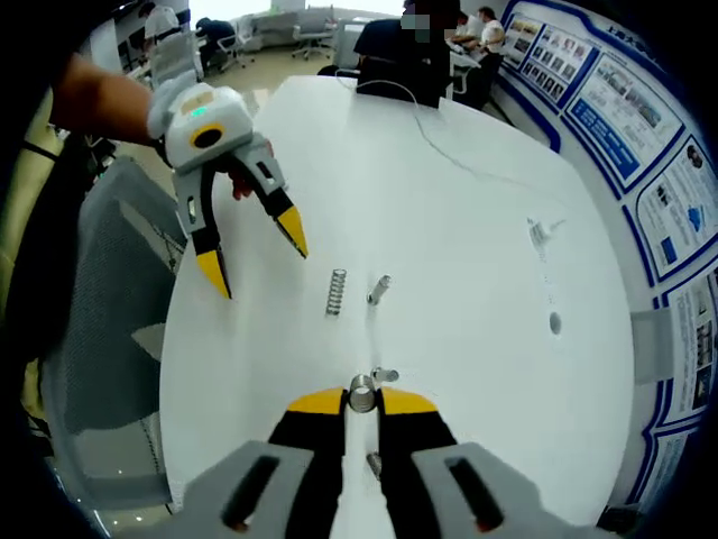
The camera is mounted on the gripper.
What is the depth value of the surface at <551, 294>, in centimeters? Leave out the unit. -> 33.4
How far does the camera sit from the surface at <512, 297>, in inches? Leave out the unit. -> 12.4
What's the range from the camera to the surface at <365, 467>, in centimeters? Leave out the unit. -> 20.1
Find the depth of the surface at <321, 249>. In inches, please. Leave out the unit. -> 11.5
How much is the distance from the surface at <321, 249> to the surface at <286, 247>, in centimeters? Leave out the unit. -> 4.5
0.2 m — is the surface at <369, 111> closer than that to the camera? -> Nope.
